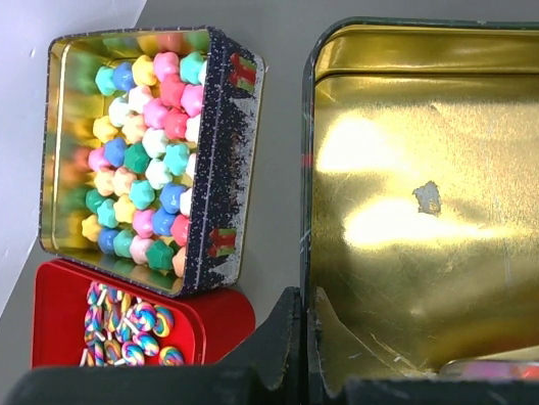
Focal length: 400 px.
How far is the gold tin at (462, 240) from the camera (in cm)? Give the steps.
Real size ≈ 14.7 cm
Opposite edges: (462, 23), (462, 357)
Apparent size = 357 - 23 = 334 px
Depth = focal length * real size / apparent size = 400 * 14.7 / 334 = 17.6 cm
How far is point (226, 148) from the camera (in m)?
0.26
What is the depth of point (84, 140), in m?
0.35
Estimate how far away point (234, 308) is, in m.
0.28
